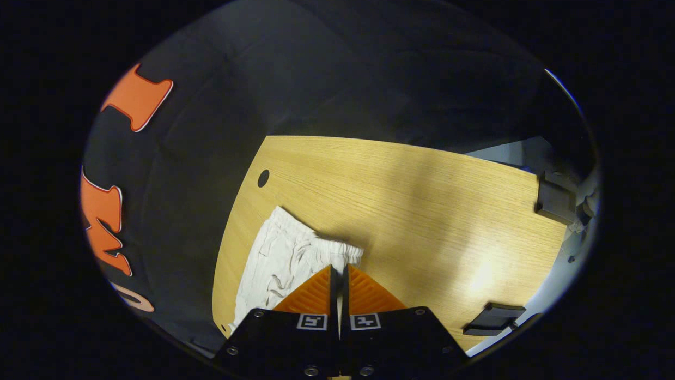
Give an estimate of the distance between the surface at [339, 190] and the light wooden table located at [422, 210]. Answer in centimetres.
13.9 cm
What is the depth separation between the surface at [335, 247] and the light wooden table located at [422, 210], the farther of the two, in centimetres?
4.1 cm
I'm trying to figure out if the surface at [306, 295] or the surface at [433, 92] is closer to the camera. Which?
the surface at [306, 295]
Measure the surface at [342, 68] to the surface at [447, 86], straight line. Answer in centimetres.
42.6 cm
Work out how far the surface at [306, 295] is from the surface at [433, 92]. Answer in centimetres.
81.4 cm
